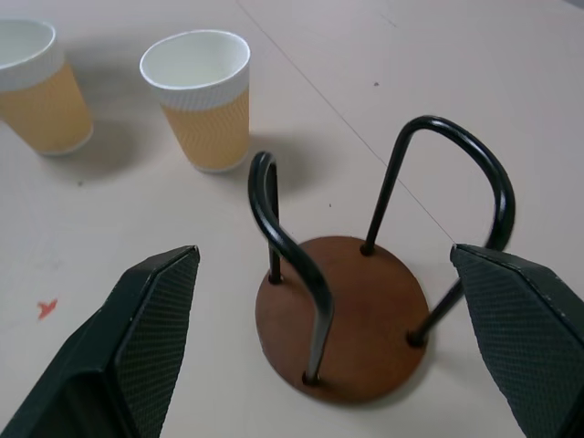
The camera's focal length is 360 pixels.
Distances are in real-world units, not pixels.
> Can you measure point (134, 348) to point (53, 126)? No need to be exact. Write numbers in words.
twenty-nine centimetres
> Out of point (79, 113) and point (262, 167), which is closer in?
point (262, 167)
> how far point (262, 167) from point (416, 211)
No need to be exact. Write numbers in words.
nineteen centimetres
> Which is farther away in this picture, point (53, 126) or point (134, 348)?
point (53, 126)
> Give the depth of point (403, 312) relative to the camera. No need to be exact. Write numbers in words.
twenty-two centimetres
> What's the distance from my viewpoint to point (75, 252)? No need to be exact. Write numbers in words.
twenty-five centimetres
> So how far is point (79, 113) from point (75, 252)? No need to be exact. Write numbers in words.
twelve centimetres
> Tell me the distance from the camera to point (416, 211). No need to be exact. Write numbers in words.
twenty-eight centimetres
